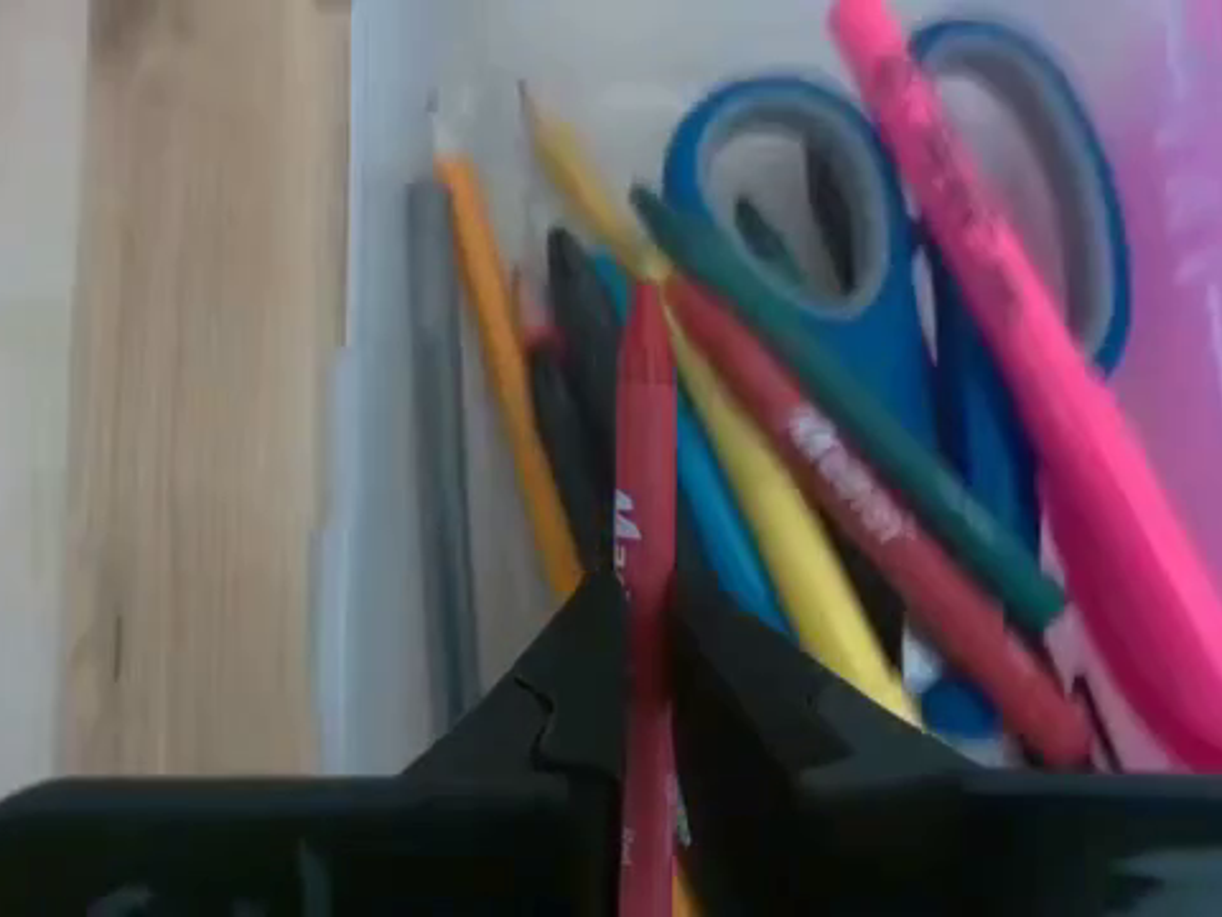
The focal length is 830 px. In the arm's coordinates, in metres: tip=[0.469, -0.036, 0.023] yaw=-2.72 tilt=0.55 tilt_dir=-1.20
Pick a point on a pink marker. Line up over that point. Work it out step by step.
Pink marker: pixel (1162, 627)
Spot straight below the gripper: (613, 613)
Error right in the picture ≈ 0.070 m
Error up in the picture ≈ -0.002 m
Picture right, in the arm's axes = (cos(yaw), sin(yaw)) = (cos(-2.72), sin(-2.72)) = (-0.912, -0.409)
Picture up, in the arm's axes = (-sin(yaw), cos(yaw)) = (0.409, -0.912)
Move = error right × picture right + error up × picture up = 0.070 × (-0.912, -0.409) + (-0.002) × (0.409, -0.912) = (-0.065, -0.027) m
New position = tip + move = (0.469, -0.036) + (-0.065, -0.027) = (0.404, -0.063) m
Distance to move = √((-0.065)² + (-0.027)²) = 0.070 m
Lined up before moving (within 0.02 m)? 0.070 ≥ 0.02, so no
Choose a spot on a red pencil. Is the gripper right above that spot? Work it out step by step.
Red pencil: pixel (966, 625)
Spot straight below the gripper: (613, 613)
Error right in the picture ≈ 0.048 m
Error up in the picture ≈ -0.002 m
Picture right, in the arm's axes = (cos(yaw), sin(yaw)) = (cos(-2.72), sin(-2.72)) = (-0.912, -0.409)
Picture up, in the arm's axes = (-sin(yaw), cos(yaw)) = (0.409, -0.912)
Move = error right × picture right + error up × picture up = 0.048 × (-0.912, -0.409) + (-0.002) × (0.409, -0.912) = (-0.045, -0.018) m
New position = tip + move = (0.469, -0.036) + (-0.045, -0.018) = (0.424, -0.054) m
Distance to move = √((-0.045)² + (-0.018)²) = 0.048 m
Lined up (within 0.02 m)? 0.048 ≥ 0.02, so no
